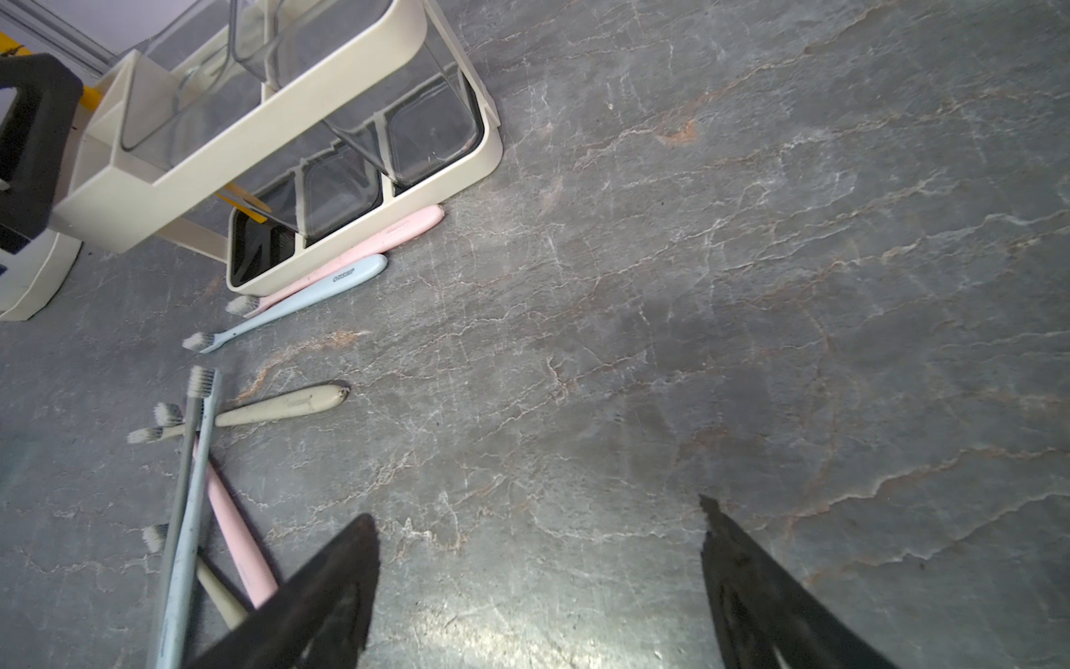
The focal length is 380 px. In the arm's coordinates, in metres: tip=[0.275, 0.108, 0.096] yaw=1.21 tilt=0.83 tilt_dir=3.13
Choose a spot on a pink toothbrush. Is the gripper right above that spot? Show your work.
Pink toothbrush: at (399, 232)
Where the gripper would land: (606, 501)
Offset right in the picture ≈ -0.128 m
Offset up in the picture ≈ 0.150 m
Picture right, in the arm's axes = (cos(yaw), sin(yaw)) = (cos(1.21), sin(1.21)) = (0.353, 0.936)
Picture up, in the arm's axes = (-sin(yaw), cos(yaw)) = (-0.936, 0.353)
Move = offset right × picture right + offset up × picture up = -0.128 × (0.353, 0.936) + 0.150 × (-0.936, 0.353) = (-0.186, -0.067) m
Target = tip + move = (0.275, 0.108) + (-0.186, -0.067) = (0.089, 0.041) m
Length of the move = √((-0.186)² + (-0.067)²) = 0.198 m
Lined up (within 0.02 m)? 0.198 ≥ 0.02, so no
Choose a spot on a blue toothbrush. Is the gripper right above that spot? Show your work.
Blue toothbrush: at (324, 287)
Where the gripper would land: (606, 501)
Offset right in the picture ≈ -0.189 m
Offset up in the picture ≈ 0.121 m
Picture right, in the arm's axes = (cos(yaw), sin(yaw)) = (cos(1.21), sin(1.21)) = (0.353, 0.936)
Picture up, in the arm's axes = (-sin(yaw), cos(yaw)) = (-0.936, 0.353)
Move = offset right × picture right + offset up × picture up = -0.189 × (0.353, 0.936) + 0.121 × (-0.936, 0.353) = (-0.180, -0.134) m
Target = tip + move = (0.275, 0.108) + (-0.180, -0.134) = (0.095, -0.026) m
Length of the move = √((-0.180)² + (-0.134)²) = 0.224 m
Lined up (within 0.02 m)? 0.224 ≥ 0.02, so no
